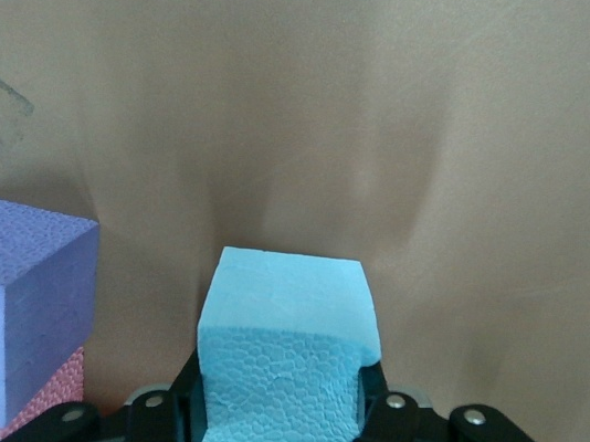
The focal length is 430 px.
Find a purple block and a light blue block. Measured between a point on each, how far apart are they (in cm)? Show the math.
Purple block: at (18, 313), depth ≈ 14.3 cm
Light blue block: at (282, 346), depth ≈ 13.2 cm
Difference in the image plane ≈ 9.0 cm
Depth difference = 14.3 - 13.2 = 1.1 cm
Total distance = √(difference in the image plane² + depth difference²) = √(9.0² + 1.1²) = 9.1 cm
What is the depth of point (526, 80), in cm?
16.1
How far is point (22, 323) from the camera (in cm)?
14.7
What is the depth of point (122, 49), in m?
0.164
